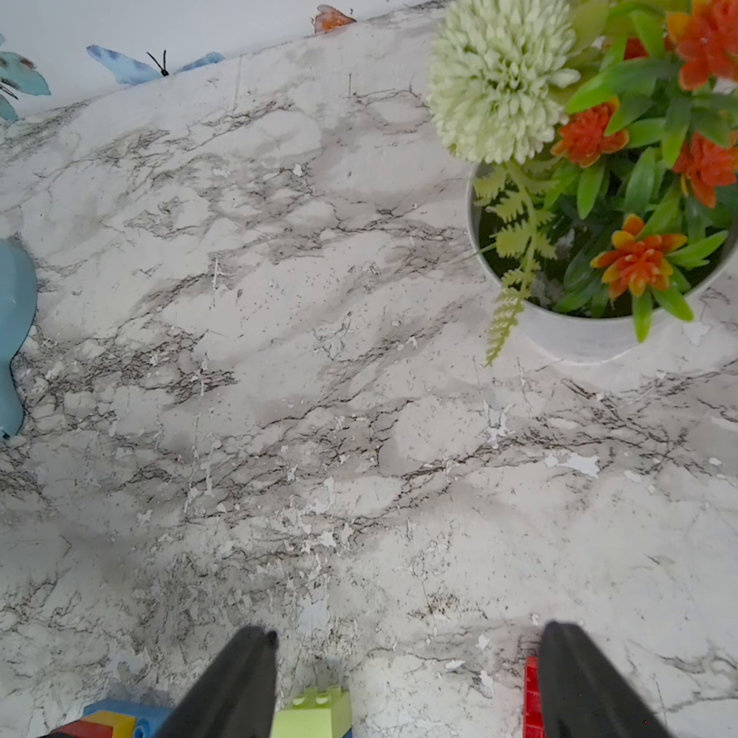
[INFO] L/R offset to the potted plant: right by 66mm
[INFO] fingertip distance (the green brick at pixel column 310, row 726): 244mm
